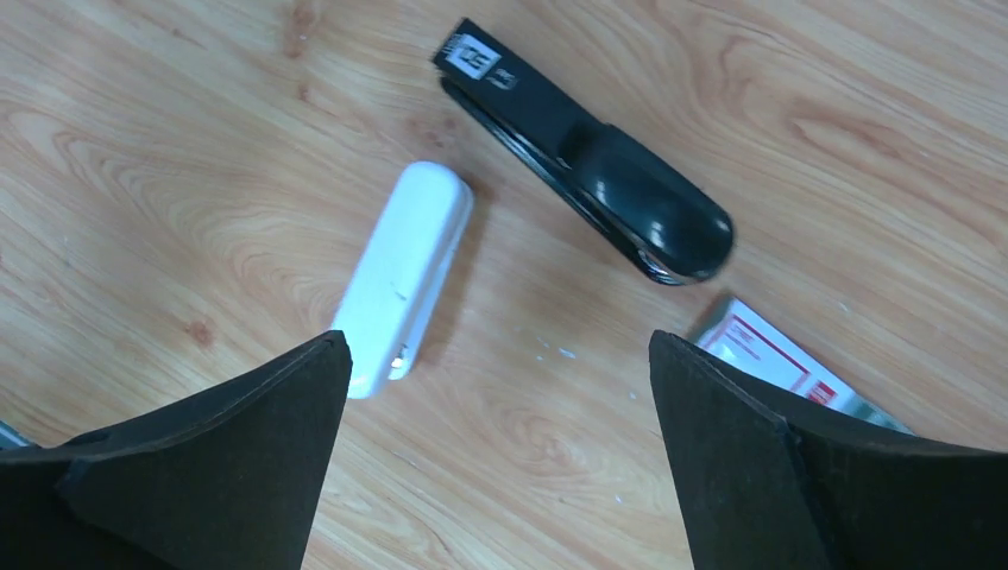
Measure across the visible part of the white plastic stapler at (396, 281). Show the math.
True span ≈ 10.3 cm
Opposite edges: (351, 398), (442, 165)
Apparent span = sqrt((442 - 351)^2 + (398 - 165)^2) = 250 px
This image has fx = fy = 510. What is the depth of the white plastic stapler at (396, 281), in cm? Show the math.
Distance = focal length * true span / apparent span = 510 * 10.3 / 250 = 21.0 cm
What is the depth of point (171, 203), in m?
0.272
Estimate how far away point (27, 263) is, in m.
0.287
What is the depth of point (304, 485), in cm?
11.5
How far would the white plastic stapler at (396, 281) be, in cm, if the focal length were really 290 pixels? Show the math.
Distance = focal length * true span / apparent span = 290 * 10.3 / 250 = 11.9 cm
